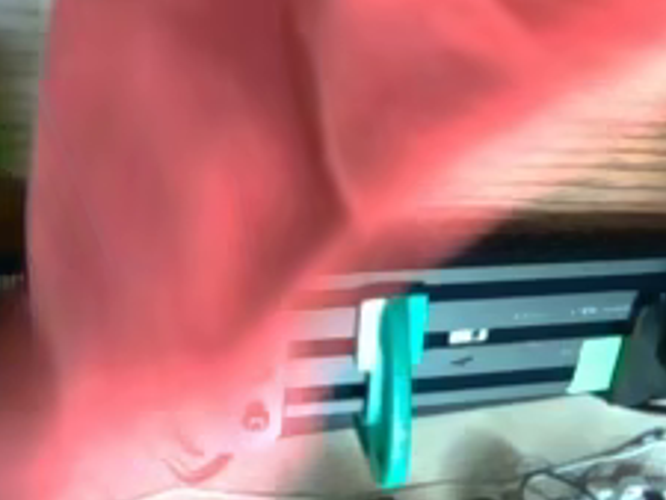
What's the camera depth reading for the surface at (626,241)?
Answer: 33.6 centimetres
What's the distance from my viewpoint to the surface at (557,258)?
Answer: 32.3 centimetres
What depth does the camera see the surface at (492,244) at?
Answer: 32.5 centimetres
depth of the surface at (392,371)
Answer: 32.1 centimetres
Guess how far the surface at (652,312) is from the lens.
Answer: 33.6 centimetres
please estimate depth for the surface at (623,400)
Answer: 35.7 centimetres
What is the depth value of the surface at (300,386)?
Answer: 32.9 centimetres
